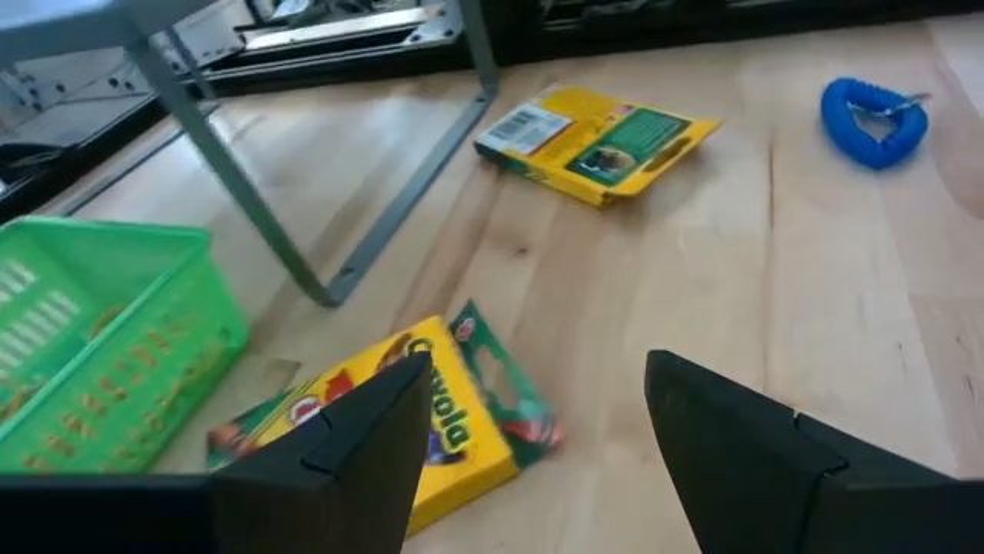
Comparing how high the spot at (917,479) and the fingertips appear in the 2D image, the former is lower.
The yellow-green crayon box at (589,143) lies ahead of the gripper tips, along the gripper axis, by 173 millimeters.
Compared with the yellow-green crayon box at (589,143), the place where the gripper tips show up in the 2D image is lower.
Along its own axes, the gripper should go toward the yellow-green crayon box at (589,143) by 38 millimeters to the right and 34 millimeters up.
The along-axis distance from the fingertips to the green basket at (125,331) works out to 57 millimeters.
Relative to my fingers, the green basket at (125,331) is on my left.
